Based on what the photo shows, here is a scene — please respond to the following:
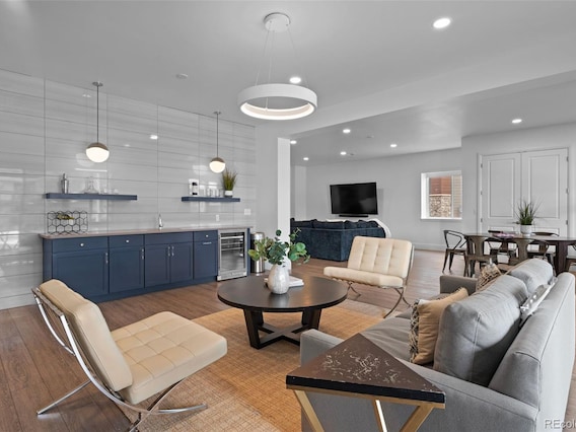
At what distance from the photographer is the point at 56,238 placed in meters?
3.94

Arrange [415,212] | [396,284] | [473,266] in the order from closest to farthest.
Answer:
[396,284]
[473,266]
[415,212]

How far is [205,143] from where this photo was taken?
603 cm

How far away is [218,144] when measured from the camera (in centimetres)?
619

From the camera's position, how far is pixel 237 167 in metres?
6.49

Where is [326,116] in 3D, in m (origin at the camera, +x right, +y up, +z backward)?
(0.60, 1.60, -5.48)

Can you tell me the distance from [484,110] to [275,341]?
508cm

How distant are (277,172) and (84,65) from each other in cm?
344

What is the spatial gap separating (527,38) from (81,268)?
17.8ft

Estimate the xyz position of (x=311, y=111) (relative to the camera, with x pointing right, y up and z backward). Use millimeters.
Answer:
(235, 1045, -3412)

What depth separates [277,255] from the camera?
2.90 meters

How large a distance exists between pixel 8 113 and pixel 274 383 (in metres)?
4.36

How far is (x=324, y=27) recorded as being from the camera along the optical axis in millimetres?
3107

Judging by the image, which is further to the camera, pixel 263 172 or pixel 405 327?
pixel 263 172

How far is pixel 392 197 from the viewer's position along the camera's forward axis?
10609 mm

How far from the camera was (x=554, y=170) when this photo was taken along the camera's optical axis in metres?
6.70

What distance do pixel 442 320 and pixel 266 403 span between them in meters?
1.33

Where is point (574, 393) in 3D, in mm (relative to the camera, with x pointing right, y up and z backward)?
(1849, -1149, -2230)

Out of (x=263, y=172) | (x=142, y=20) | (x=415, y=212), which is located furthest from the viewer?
(x=415, y=212)

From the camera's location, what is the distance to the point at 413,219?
10215mm

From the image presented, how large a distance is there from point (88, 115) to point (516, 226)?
26.4ft

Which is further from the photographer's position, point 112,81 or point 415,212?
point 415,212

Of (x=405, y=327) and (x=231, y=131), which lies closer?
(x=405, y=327)
